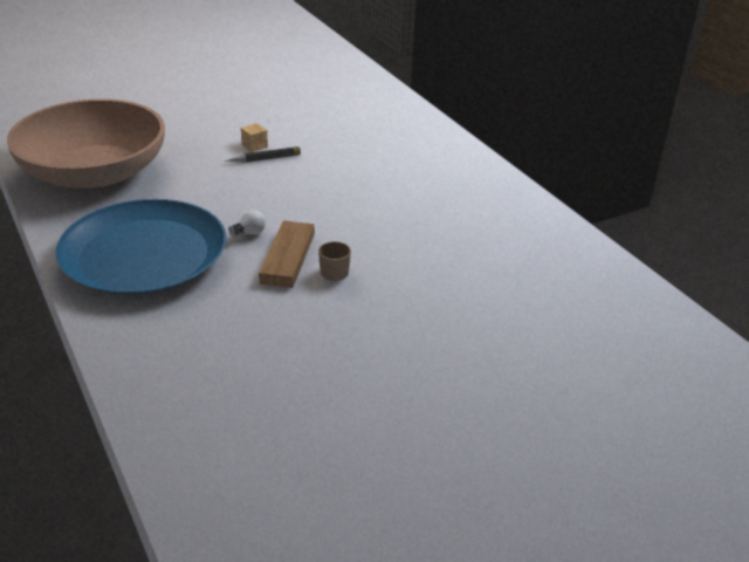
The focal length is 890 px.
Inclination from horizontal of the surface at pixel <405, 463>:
0°
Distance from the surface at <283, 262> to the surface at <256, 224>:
7 cm
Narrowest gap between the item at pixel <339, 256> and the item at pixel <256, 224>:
8 cm
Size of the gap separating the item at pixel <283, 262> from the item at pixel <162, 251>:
4 cm
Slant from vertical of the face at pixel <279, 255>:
90°
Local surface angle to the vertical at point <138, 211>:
55°
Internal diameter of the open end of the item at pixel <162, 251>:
16 cm
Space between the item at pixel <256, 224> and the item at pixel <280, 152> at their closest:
13 cm
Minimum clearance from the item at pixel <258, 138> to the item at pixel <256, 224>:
16 cm
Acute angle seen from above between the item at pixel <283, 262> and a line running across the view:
81°
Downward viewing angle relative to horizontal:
36°
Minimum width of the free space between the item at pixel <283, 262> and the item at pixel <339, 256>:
2 cm
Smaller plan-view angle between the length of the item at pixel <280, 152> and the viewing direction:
70°
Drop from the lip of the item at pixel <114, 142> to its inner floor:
4 cm
